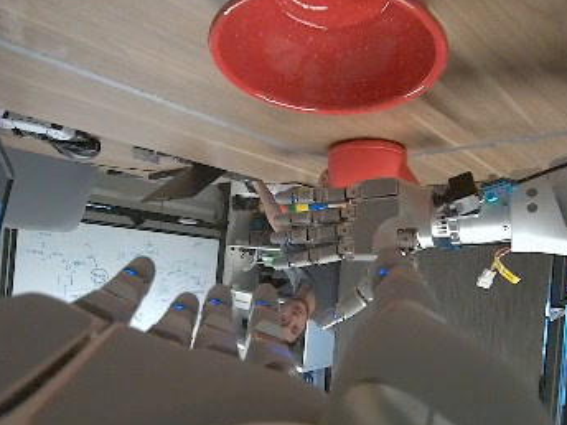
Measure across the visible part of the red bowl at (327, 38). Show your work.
True span ≈ 14.5 cm
Edge pixels: (210, 35), (445, 35)
Apparent span = 445 - 210 = 235 px
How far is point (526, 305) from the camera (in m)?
1.688
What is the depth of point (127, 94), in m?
0.489
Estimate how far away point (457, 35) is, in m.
0.303
